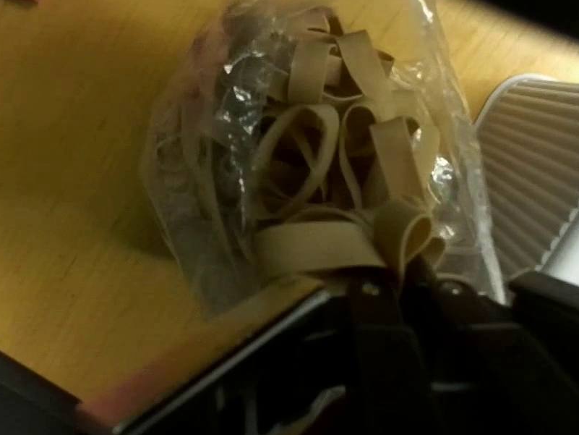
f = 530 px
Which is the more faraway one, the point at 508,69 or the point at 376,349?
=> point at 508,69
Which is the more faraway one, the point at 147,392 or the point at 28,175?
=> point at 28,175
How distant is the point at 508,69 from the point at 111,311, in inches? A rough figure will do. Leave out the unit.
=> 13
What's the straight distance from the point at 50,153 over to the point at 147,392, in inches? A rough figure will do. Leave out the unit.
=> 13
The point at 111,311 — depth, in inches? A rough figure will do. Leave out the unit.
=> 16
